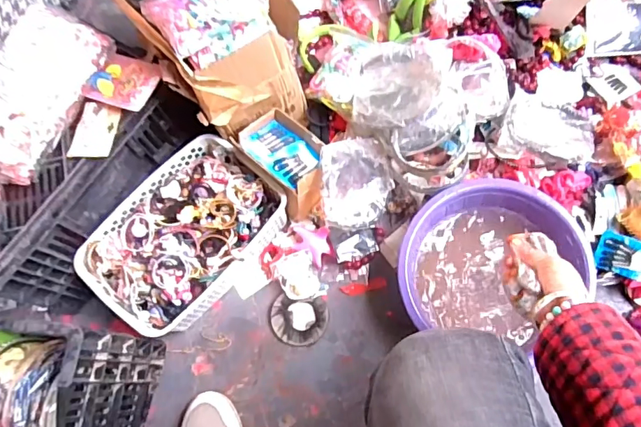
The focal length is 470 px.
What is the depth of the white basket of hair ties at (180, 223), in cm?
75.8
